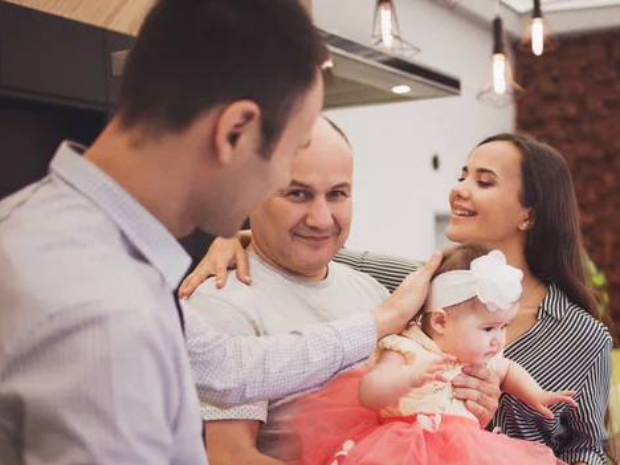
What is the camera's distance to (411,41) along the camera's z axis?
6428 mm

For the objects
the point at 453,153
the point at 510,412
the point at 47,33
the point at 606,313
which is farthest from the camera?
the point at 453,153

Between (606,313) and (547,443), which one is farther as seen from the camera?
(606,313)

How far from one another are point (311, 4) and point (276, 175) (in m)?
3.55

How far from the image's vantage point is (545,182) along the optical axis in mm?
2103

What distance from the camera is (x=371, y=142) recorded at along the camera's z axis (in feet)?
19.7

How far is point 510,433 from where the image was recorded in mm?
1873

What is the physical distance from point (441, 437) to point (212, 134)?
0.83m

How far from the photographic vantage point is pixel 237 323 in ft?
5.25

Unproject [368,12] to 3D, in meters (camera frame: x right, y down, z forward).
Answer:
(0.31, -1.16, 4.26)

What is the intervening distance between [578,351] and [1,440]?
1435mm

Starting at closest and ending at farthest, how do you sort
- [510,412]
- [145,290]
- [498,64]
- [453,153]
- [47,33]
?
[145,290]
[510,412]
[47,33]
[498,64]
[453,153]

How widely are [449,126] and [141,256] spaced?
6440 mm

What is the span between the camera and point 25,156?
3.66 metres

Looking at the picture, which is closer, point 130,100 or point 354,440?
point 130,100

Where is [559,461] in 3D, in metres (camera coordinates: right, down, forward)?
(0.53, 0.49, 1.70)

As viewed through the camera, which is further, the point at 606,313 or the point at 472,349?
the point at 606,313

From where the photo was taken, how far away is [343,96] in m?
4.27

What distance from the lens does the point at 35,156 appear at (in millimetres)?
3707

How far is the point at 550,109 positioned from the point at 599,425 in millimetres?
6736

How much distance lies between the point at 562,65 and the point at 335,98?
459 centimetres

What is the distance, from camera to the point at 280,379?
3.99 feet

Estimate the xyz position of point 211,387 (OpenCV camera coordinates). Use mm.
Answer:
(-143, 225, 1176)
